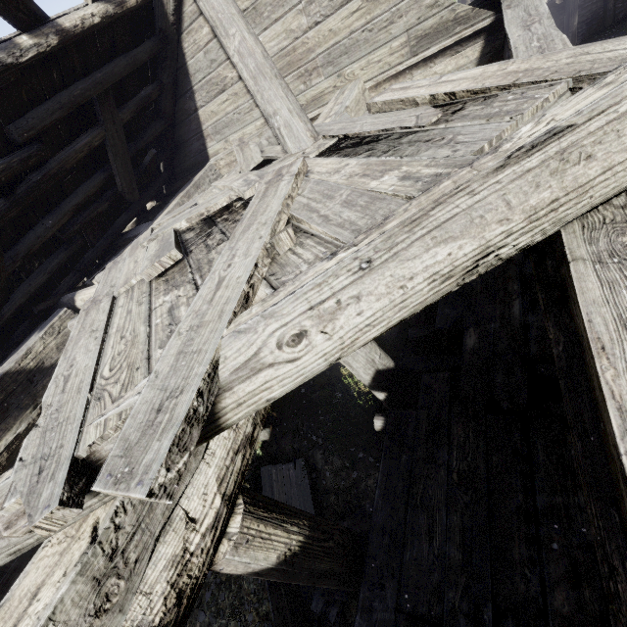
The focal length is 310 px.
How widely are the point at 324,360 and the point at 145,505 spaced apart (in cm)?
141

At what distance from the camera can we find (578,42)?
15023 mm

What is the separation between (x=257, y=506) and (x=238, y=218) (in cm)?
246

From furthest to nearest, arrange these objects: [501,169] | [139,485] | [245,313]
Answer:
[245,313] > [501,169] > [139,485]

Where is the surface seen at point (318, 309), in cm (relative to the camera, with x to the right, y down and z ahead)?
(2, -2, 128)

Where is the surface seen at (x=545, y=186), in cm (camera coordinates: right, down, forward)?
(84, -46, 114)

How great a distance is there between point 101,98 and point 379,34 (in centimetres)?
459

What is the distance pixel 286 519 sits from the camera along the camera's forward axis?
265cm

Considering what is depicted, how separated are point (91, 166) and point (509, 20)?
672 centimetres

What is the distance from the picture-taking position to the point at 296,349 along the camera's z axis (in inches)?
51.6

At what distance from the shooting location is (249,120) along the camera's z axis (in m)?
6.67

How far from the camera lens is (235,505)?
2320 mm

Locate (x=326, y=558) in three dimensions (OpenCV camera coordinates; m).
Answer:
(0.13, 2.34, 2.98)

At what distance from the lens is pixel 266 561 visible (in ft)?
7.86

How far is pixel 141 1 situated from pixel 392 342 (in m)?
7.91

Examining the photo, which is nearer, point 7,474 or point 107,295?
point 7,474

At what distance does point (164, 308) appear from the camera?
221 centimetres

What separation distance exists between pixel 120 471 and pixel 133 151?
23.4ft

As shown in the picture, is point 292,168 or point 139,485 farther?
point 292,168

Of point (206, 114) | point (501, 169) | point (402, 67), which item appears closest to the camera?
point (501, 169)

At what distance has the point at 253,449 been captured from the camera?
97.1 inches

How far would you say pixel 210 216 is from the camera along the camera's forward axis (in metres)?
3.63

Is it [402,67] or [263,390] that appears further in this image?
[402,67]
